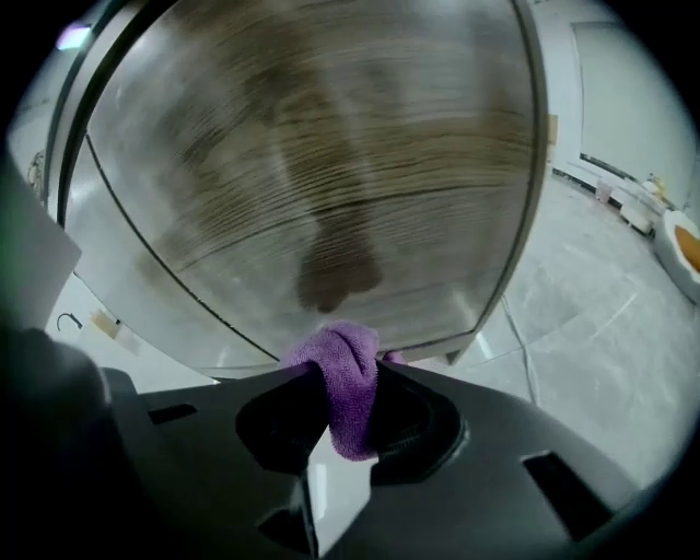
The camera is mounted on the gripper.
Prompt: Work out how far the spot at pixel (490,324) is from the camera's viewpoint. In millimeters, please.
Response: Roughly 433 millimeters

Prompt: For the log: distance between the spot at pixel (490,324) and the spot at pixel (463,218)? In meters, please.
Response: Roughly 0.521 meters

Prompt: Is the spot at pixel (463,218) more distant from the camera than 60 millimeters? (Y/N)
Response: Y

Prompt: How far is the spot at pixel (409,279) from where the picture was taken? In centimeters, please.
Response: Roughly 15.8 centimeters

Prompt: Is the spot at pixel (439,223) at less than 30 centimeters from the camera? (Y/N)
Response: Y

